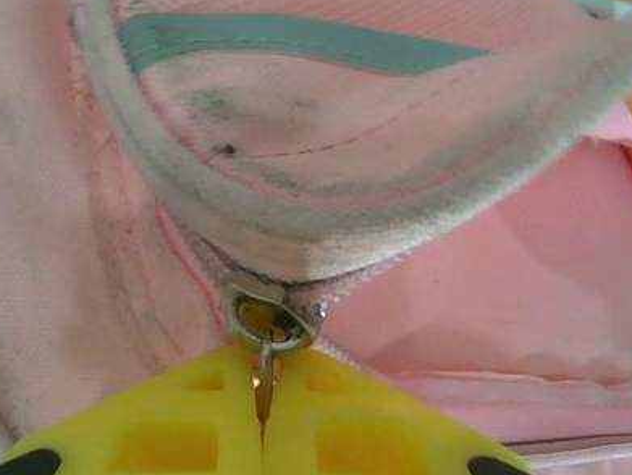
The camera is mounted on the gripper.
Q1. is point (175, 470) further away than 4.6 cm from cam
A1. Yes

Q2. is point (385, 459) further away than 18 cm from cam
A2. No

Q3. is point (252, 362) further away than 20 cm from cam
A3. No

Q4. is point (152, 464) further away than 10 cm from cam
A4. No

